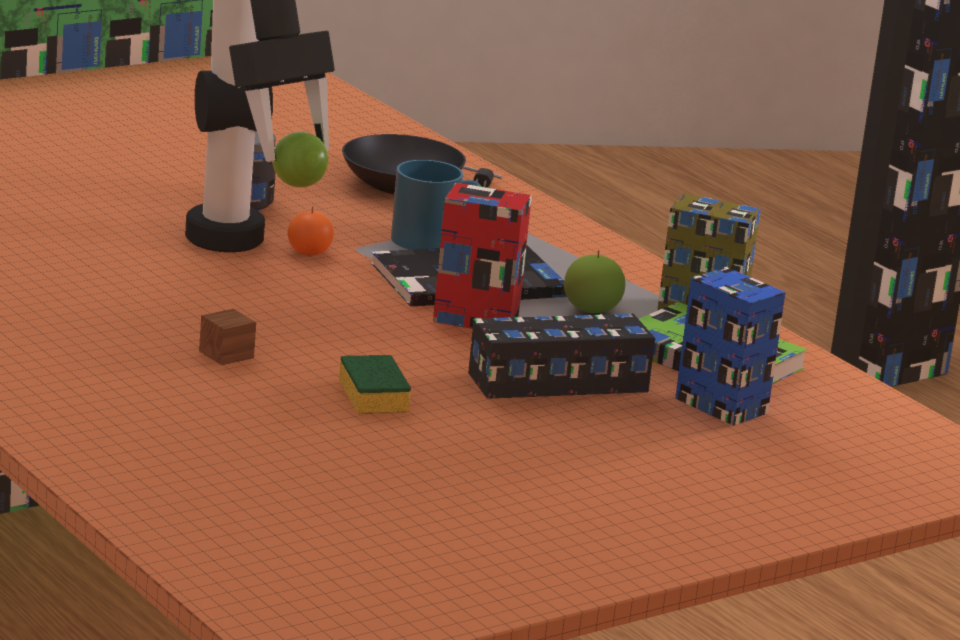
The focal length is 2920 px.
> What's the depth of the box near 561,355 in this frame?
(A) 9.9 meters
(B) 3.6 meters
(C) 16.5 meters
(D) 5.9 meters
(B)
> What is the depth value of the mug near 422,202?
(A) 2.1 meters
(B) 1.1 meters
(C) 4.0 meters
(C)
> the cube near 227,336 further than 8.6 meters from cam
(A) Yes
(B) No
(B)
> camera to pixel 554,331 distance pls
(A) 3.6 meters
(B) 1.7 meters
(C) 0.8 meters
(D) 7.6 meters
(A)
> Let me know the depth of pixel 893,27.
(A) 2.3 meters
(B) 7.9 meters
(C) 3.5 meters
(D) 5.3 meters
(D)
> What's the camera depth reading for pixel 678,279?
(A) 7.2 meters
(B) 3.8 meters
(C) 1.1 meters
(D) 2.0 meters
(B)
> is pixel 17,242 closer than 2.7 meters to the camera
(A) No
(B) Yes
(A)
